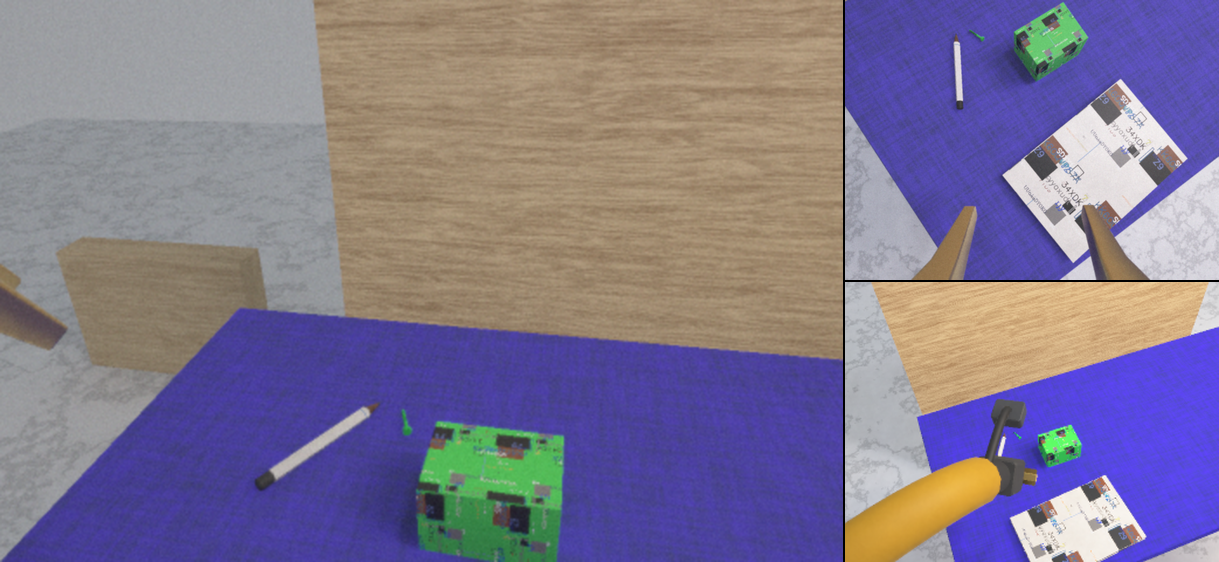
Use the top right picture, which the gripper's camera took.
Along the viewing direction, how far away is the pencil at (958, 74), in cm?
34.8
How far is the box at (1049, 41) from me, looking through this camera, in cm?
31.6
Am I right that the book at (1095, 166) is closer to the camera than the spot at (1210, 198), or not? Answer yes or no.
Yes
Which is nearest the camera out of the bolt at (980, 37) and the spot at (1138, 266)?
bolt at (980, 37)
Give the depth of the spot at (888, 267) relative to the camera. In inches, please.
43.5
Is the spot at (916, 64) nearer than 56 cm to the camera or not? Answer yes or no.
Yes
